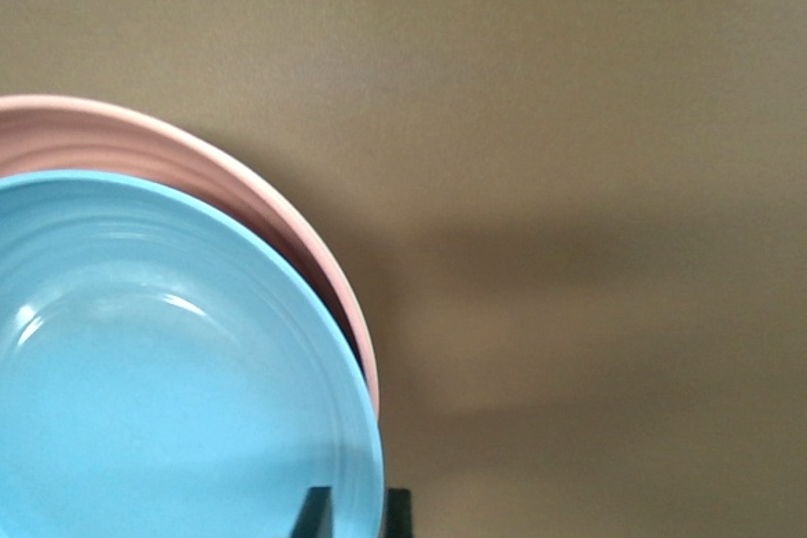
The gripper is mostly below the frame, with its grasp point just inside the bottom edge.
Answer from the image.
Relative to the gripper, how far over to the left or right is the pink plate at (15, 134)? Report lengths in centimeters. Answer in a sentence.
The TCP must translate sideways to align with the pink plate at (15, 134), by 10.1 cm left.
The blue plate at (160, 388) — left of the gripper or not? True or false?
True
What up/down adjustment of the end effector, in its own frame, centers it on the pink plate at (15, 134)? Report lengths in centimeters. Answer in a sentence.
For the arm to point straight at the pink plate at (15, 134), its up/down shift in the tool frame is 11.7 cm up.
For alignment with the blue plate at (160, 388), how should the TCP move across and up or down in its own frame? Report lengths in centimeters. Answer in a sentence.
The in-plane displacement from the gripper axis to the blue plate at (160, 388) amounts to 6.6 cm left and 3.9 cm up.
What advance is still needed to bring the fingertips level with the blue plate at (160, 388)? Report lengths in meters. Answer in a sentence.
Along the gripper's pointing direction, the blue plate at (160, 388) lies ahead of the fingertips by 0.014 m.
